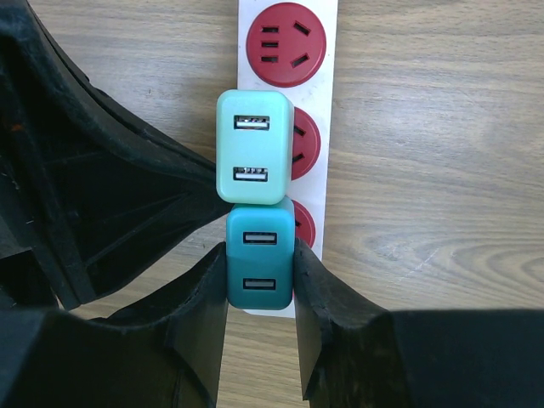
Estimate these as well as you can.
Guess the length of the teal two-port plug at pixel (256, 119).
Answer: 3.7 cm
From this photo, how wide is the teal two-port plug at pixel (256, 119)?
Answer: 2.5 cm
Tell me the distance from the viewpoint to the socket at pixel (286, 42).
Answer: 14.2 cm
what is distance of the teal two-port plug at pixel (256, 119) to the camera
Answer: 11.0 cm
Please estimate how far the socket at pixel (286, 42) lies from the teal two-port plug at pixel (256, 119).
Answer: 5.3 cm
